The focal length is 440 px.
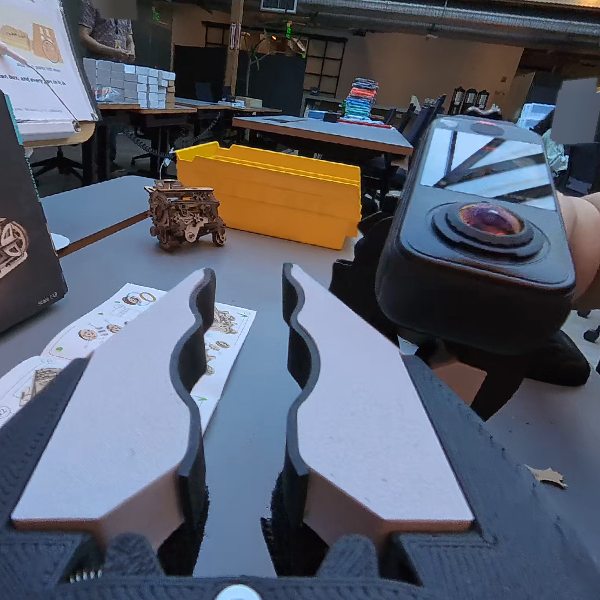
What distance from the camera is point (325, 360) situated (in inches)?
3.71

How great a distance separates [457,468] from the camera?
73 millimetres

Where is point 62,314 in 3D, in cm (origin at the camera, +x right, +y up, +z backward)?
(-21.2, -1.3, -36.6)

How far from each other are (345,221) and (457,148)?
0.499 m

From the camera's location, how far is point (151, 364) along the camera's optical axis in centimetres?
8.9

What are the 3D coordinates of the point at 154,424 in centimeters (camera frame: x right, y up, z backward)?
(-2.7, -2.3, -7.6)

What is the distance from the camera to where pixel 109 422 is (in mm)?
75

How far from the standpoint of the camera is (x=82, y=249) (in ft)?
1.655

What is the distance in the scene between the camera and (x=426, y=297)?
11.2 cm

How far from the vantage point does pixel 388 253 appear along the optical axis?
4.59 inches

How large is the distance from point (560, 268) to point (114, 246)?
1.715ft

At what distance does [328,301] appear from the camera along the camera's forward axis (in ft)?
0.379

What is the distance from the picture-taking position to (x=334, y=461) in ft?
0.237

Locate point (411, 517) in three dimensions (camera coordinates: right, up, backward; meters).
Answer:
(0.016, -0.032, -0.065)
